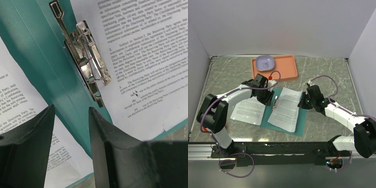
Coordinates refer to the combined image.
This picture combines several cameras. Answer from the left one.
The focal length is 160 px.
Question: distance left right from fingers to the metal fastener clip at (88, 67)? Answer in m.
Answer: right by 0.017m

Question: How much approach distance remains between the fingertips and the metal fastener clip at (88, 67)? Answer in m.
Answer: 0.048m

